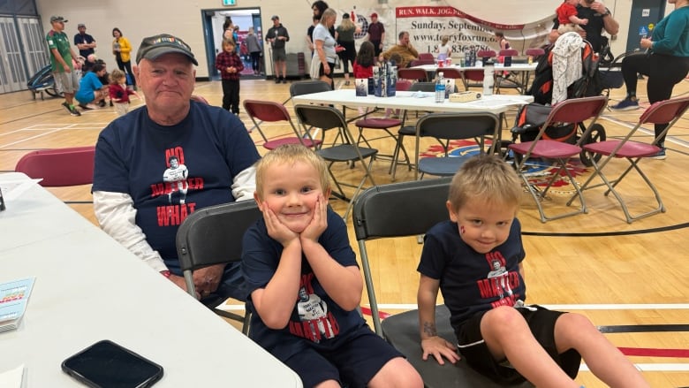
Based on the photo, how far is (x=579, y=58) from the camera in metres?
4.93

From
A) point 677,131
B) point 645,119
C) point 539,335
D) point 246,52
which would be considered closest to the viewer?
point 539,335

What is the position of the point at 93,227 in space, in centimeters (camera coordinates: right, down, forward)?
(-77, 10, 142)

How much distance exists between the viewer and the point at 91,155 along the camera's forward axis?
2430 millimetres

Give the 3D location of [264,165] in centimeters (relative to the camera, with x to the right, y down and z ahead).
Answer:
(-24, -8, 139)

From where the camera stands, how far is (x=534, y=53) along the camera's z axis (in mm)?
10789

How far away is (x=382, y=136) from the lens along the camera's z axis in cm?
737

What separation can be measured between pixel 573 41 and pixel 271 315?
15.9ft

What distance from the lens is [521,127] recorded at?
4.47m

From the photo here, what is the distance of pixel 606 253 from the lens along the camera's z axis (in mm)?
3238

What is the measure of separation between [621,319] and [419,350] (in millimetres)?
1572

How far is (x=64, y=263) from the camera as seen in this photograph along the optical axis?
1196 mm

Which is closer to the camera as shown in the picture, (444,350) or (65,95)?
(444,350)

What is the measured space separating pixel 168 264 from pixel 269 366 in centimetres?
124

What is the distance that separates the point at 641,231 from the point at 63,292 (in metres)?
3.86

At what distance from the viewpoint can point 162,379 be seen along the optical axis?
2.51 feet

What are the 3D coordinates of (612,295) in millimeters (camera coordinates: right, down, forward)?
(1559, 591, 2701)

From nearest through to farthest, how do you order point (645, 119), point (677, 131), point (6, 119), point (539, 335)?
point (539, 335) → point (645, 119) → point (677, 131) → point (6, 119)

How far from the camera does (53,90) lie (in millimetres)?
13977

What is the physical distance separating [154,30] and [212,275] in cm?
1720

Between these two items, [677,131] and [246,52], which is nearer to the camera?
[677,131]

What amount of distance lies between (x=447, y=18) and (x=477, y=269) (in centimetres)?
1511
